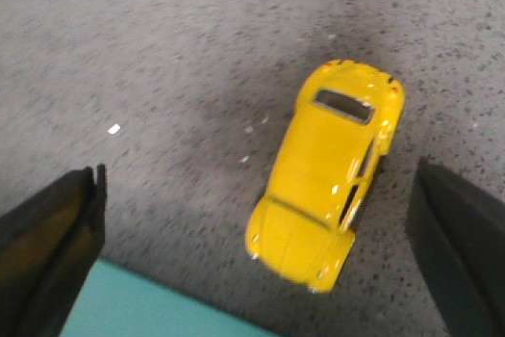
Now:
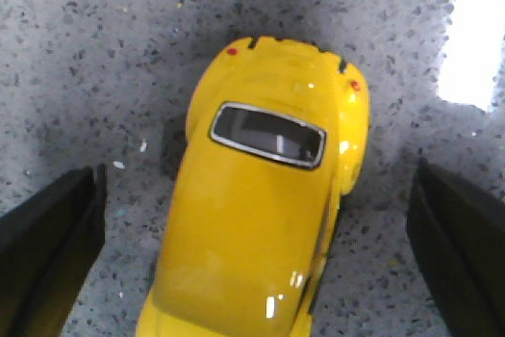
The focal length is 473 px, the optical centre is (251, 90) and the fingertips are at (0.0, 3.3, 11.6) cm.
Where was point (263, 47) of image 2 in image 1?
[346, 64]
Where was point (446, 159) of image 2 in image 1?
[450, 145]
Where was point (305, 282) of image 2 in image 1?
[352, 186]
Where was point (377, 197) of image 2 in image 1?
[404, 165]
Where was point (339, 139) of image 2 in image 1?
[381, 111]
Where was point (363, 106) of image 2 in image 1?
[398, 101]
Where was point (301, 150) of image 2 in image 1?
[359, 116]
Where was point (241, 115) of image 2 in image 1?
[329, 95]
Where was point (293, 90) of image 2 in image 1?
[360, 86]
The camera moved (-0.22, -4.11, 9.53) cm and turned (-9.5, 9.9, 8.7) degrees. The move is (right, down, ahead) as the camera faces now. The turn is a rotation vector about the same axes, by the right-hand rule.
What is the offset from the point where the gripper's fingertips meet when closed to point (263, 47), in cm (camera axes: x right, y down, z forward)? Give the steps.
Match in image 1: (346, 64)
Lens distortion: small
With the camera's turn undone = (346, 64) rotated by (9.5, -9.9, -8.7) degrees = (253, -23)
Disparity in y = -23 - 47 = -70 px
Pixels from centre = -23 - 90 = -113 px
Depth = (focal length * move down - pixels from centre * move ahead) / disparity = (473 * (-4.11) - (-113) * 9.53) / (-70) = (-1944.03 - (-1076.89)) / (-70) = -867.14 / (-70) = 12.4 cm
Right of the camera = (x - centre x) * depth / focal length = (263 - 251) * 12.4 / 473 = 0.3 cm
Down from the camera = (y - centre y) * depth / focal length = (47 - 90) * 12.4 / 473 = -1.1 cm
From the fingertips = (right, down, depth) - fingertips = (0.3, -1.1, 12.4) - (0.0, 3.3, 11.6) = (0.3, -4.4, 0.8) cm
Between the fingers? no
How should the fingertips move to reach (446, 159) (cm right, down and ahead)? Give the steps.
Match in image 1: (450, 145)
Lens distortion: small
With the camera's turn undone = (450, 145) rotated by (9.5, -9.9, -8.7) degrees = (359, 43)
Disparity in y = 43 - 159 = -116 px
Pixels from centre = 43 - 90 = -47 px
Depth = (focal length * move down - pixels from centre * move ahead) / disparity = (473 * (-4.11) - (-47) * 9.53) / (-116) = (-1944.03 - (-447.91)) / (-116) = -1496.12 / (-116) = 12.9 cm
Right of the camera = (x - centre x) * depth / focal length = (446 - 251) * 12.9 / 473 = 5.3 cm
Down from the camera = (y - centre y) * depth / focal length = (159 - 90) * 12.9 / 473 = 1.9 cm
From the fingertips = (right, down, depth) - fingertips = (5.3, 1.9, 12.9) - (0.0, 3.3, 11.6) = (5.3, -1.4, 1.3) cm
Between the fingers? no
